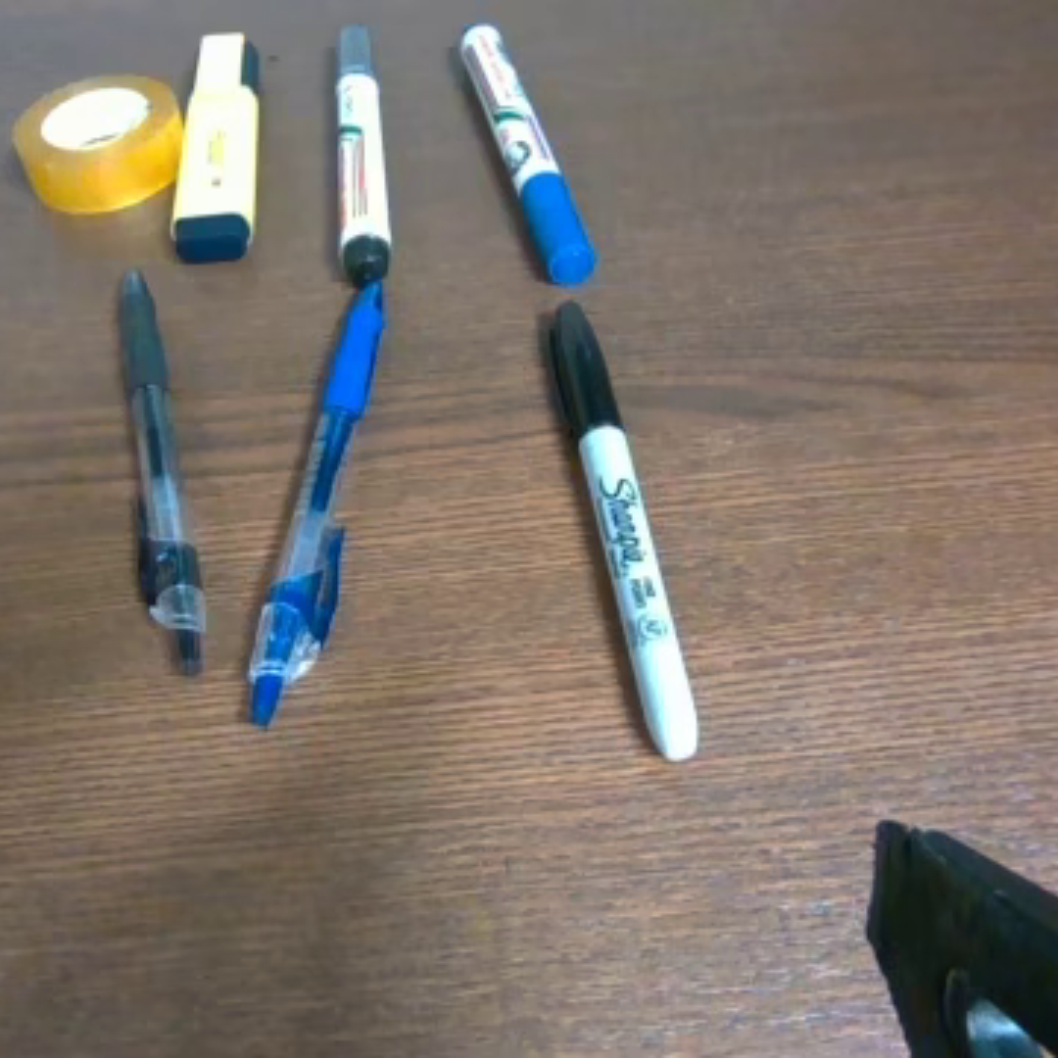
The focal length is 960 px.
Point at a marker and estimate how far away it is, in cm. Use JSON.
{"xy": [583, 380], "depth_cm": 25.6}
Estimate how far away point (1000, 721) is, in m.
0.21
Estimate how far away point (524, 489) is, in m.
0.25
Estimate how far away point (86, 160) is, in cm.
31.5
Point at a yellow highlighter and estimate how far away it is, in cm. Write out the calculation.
Location: (210, 230)
Edges: (182, 143), (255, 153)
Size in the image = sqrt((255 - 182)^2 + (153 - 143)^2) = 74 px
Physical size: about 2.5 cm
Distance from the camera = focal length * physical size / size in the image = 960 * 2.5 / 74 = 32.4 cm
